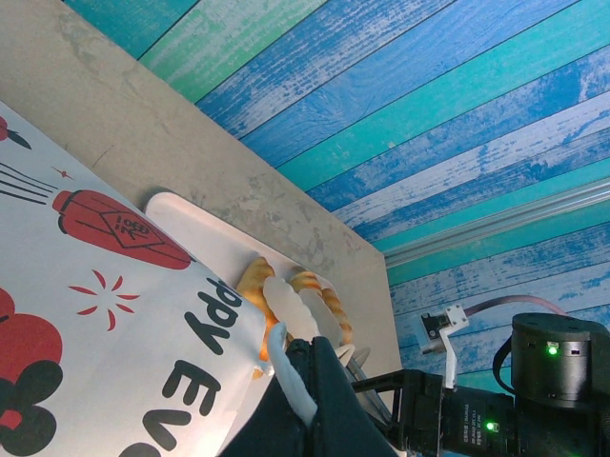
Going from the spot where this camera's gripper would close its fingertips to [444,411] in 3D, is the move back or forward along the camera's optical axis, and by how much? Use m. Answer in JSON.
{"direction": "forward", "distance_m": 0.224}

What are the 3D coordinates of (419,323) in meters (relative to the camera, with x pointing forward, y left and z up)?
(0.367, -0.112, -0.093)

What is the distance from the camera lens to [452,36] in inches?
19.41

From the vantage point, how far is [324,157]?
0.675 metres

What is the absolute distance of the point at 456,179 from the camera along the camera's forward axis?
75.6 cm

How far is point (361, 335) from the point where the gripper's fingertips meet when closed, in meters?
0.647

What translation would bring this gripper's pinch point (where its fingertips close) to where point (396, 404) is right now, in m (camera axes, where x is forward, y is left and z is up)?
(0.235, -0.080, -0.123)

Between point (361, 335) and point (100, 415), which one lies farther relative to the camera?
point (361, 335)

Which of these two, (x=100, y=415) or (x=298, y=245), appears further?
(x=298, y=245)

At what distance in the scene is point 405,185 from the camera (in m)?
0.762

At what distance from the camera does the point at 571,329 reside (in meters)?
0.294

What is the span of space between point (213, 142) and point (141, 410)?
47.4 cm

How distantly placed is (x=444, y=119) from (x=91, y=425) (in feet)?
2.094

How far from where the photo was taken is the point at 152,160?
0.430 meters

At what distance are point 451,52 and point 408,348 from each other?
651mm

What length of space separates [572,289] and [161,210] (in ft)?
2.568

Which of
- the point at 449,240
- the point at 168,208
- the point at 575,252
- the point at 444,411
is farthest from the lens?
the point at 449,240

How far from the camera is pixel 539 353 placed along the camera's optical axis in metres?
0.295

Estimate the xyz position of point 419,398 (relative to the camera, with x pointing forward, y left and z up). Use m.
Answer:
(0.320, -0.098, -0.147)

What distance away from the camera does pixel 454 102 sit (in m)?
0.587

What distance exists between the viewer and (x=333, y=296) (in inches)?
23.88

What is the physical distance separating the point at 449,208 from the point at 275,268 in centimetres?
48.0

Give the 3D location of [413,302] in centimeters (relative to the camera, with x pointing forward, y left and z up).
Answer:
(92.8, -26.6, -18.3)

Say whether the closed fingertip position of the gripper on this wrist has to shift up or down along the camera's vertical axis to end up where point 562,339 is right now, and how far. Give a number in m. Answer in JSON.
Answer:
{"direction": "down", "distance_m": 0.053}

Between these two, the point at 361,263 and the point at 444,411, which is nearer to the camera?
the point at 444,411

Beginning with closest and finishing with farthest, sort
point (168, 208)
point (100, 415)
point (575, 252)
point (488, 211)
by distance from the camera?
point (100, 415) → point (168, 208) → point (575, 252) → point (488, 211)

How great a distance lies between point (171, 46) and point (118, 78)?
3.45 inches
